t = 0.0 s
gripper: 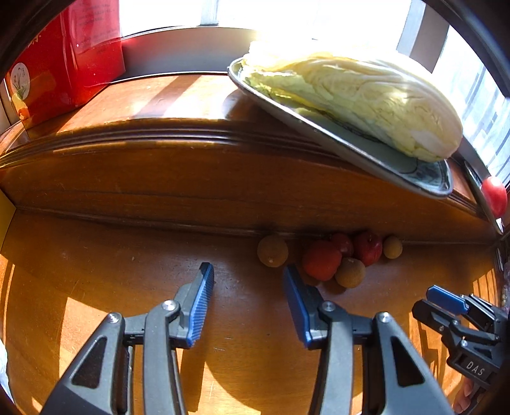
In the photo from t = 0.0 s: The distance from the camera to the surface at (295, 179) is 11.2 centimetres.
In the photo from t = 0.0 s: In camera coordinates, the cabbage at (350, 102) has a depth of 7.4 centimetres.
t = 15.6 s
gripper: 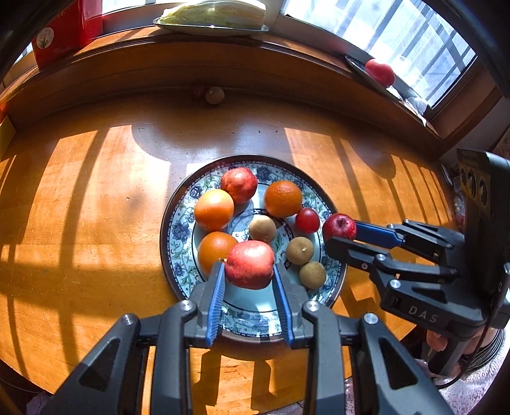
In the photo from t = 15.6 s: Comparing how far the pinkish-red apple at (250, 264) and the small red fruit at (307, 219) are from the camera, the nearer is the pinkish-red apple.
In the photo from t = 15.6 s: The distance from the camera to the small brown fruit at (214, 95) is 23.1 centimetres.
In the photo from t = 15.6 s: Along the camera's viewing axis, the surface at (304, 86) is 27.3 centimetres out.
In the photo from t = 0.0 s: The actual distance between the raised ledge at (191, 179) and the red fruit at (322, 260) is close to 10.7 centimetres.
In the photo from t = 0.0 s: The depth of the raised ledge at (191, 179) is 11.5 centimetres.
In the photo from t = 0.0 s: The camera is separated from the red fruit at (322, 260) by 13.5 centimetres.
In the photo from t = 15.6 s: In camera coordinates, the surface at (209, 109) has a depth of 24.1 centimetres.
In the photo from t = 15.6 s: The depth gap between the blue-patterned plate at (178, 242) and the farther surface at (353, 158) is 12.4 centimetres.
